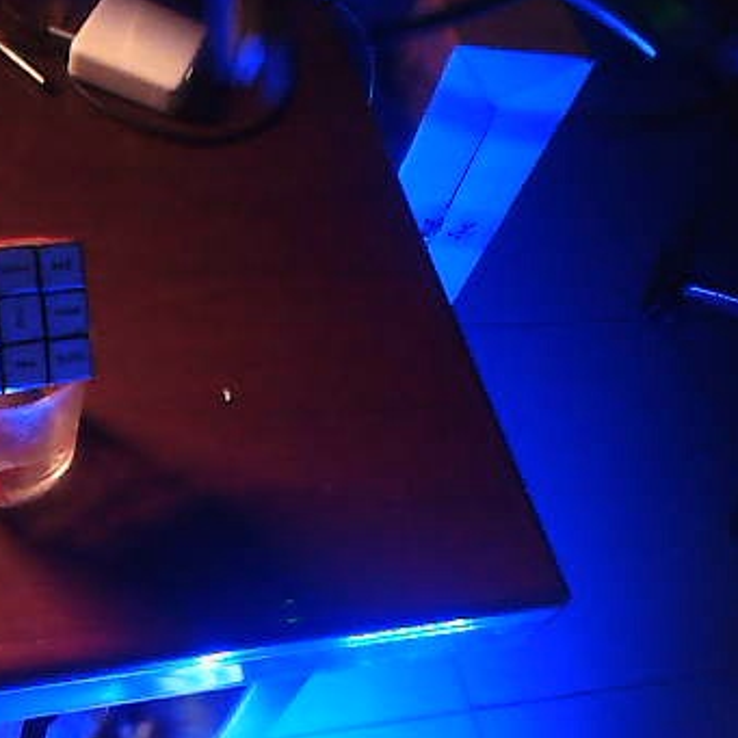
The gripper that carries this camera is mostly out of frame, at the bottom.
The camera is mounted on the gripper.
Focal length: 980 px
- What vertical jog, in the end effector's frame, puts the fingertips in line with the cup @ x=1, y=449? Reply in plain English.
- The gripper's vertical error to the cup @ x=1, y=449, expressed in its own frame, is 6.9 inches down.
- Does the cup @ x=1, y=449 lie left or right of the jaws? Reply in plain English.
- Measured against the claw, the cup @ x=1, y=449 lies left.
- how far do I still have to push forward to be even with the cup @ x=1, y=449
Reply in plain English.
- Along where the gripper points, the separation between its tips and the cup @ x=1, y=449 is 11.6 inches.
